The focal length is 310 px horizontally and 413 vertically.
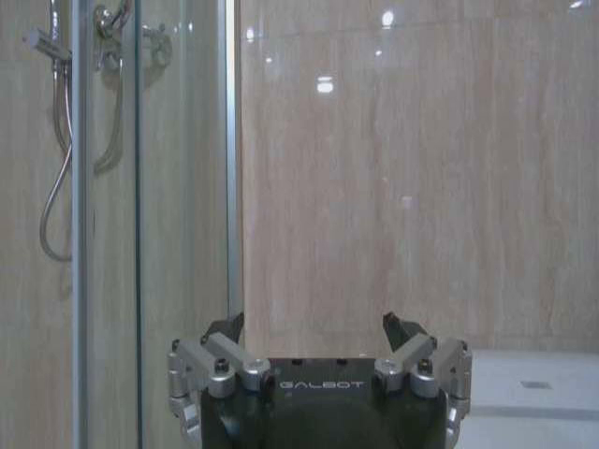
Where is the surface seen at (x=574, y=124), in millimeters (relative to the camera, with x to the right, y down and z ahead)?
(646, -195, 712)

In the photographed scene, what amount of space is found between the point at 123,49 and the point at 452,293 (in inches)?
29.54

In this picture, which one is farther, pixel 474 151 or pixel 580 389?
pixel 474 151

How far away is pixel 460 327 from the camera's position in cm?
72.6

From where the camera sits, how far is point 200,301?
63.7 cm

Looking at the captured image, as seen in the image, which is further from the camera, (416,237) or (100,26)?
(416,237)

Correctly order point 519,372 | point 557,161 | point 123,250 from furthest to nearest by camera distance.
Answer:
1. point 557,161
2. point 519,372
3. point 123,250

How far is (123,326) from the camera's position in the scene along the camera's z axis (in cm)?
39.9

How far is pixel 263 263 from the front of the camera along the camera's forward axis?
775 millimetres

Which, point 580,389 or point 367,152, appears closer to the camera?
point 580,389

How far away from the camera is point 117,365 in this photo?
391 mm

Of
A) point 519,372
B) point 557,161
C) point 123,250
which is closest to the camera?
point 123,250

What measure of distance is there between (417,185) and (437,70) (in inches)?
8.75

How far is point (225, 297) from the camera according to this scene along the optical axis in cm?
74.3

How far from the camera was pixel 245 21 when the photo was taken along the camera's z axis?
0.800 m

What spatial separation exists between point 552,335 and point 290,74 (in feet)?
2.583

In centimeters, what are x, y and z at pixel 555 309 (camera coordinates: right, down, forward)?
(59.0, 13.1, 70.1)

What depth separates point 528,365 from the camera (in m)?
0.546

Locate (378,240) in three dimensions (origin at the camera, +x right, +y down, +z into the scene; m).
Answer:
(0.190, 0.014, 0.754)

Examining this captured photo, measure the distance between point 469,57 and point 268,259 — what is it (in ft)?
2.059

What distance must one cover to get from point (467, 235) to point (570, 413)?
1.211 feet

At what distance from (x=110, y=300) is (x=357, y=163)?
574 millimetres

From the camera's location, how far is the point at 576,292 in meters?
0.697
